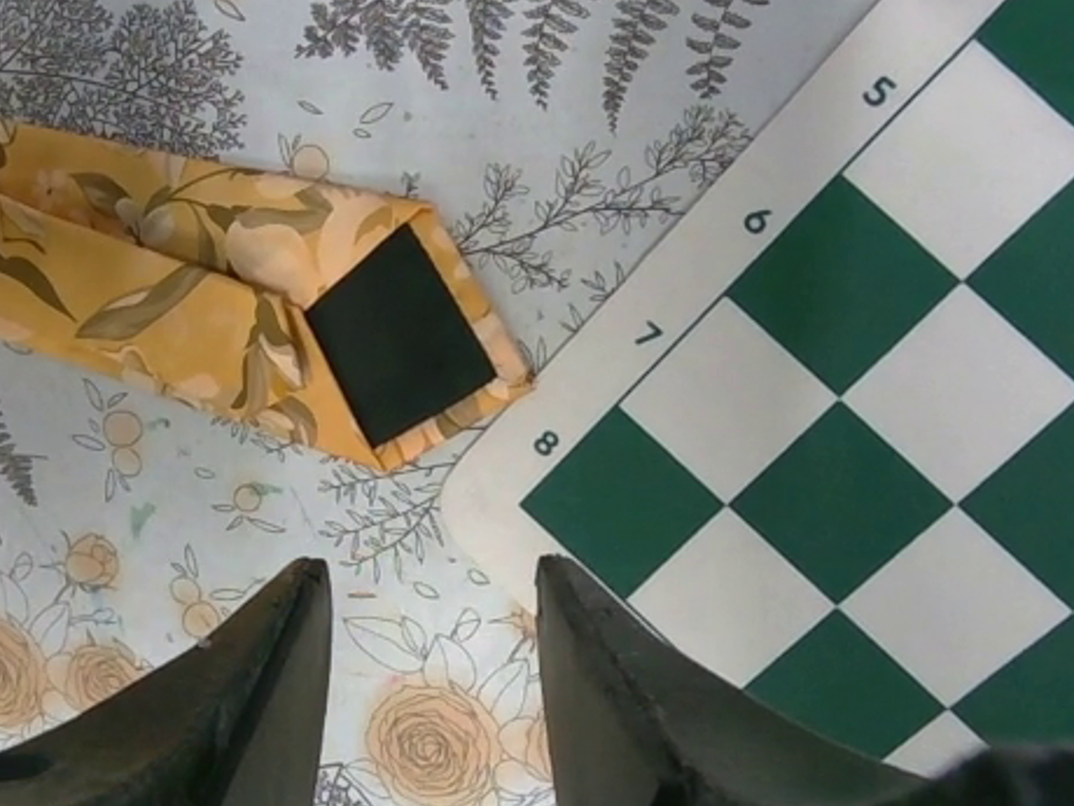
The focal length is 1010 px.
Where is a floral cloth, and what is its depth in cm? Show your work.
Position in the image: (141, 260)
Opposite edges: (97, 368), (142, 151)
Size in the image = √((142 − 97)² + (368 − 151)²) = 222 px
True size ≈ 6.1 cm
Distance = focal length × true size ÷ size in the image = 1010 × 6.1 ÷ 222 = 27.8 cm
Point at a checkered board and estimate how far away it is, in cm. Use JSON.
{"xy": [960, 435], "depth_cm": 23.5}
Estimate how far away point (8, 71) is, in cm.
28.1
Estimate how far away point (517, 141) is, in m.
0.249
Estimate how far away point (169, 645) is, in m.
0.306
